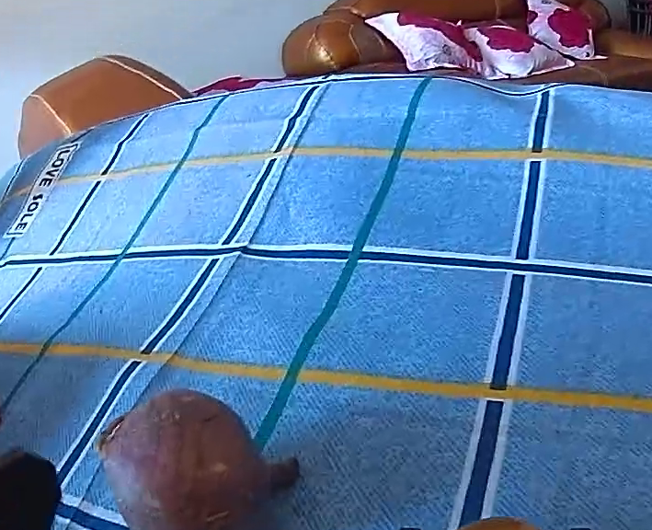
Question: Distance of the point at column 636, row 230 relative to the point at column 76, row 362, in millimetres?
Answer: 278 millimetres

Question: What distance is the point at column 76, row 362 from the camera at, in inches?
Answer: 10.1 inches

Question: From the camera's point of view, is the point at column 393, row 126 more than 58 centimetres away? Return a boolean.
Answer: False

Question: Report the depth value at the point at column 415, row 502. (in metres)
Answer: 0.152 metres

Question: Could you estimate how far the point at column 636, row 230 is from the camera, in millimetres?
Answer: 241 millimetres

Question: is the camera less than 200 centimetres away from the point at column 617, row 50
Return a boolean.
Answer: False

